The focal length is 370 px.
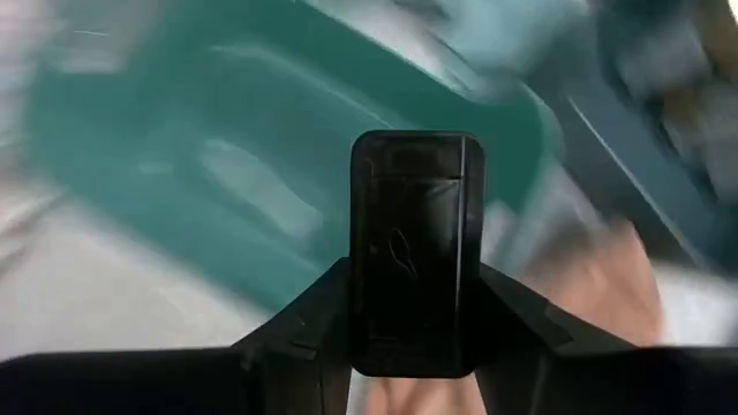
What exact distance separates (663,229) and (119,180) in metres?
0.48

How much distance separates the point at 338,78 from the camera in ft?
1.05

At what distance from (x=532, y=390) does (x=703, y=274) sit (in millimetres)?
402

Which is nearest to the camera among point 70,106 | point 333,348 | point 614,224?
point 333,348

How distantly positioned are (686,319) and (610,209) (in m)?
0.12

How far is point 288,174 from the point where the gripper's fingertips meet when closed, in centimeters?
22.6

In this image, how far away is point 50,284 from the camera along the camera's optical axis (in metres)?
0.29

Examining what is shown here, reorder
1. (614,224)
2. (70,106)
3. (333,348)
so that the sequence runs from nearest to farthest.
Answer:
(333,348), (70,106), (614,224)

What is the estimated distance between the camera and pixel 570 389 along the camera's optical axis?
5.3cm

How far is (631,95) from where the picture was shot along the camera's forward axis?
34.4 centimetres

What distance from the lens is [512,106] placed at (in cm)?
24.4

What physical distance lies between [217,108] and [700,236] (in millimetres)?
453

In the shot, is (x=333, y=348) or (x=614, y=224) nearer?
(x=333, y=348)

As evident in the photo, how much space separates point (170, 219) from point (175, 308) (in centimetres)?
7.2

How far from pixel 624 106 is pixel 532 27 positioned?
118 millimetres

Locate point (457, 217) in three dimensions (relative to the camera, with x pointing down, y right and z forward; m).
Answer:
(0.002, 0.019, 0.085)

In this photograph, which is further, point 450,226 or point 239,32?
point 239,32

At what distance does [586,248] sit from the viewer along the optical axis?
0.968ft

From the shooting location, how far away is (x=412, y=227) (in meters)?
0.09

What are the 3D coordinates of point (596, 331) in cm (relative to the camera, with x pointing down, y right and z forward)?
(2.2, 3.9, 6.5)

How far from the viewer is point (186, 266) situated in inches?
11.91

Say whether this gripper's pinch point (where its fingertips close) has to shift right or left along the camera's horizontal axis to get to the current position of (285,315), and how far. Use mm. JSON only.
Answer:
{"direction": "left", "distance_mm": 27}

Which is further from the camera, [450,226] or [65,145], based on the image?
[65,145]

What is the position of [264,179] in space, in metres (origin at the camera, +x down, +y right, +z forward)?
(-0.024, -0.093, 0.312)

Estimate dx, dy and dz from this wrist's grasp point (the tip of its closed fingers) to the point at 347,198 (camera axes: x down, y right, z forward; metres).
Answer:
(-0.026, -0.034, 0.209)

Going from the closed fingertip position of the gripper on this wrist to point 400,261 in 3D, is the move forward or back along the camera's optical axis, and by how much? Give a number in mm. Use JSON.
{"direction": "back", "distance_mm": 24}

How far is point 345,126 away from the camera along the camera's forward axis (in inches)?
12.74
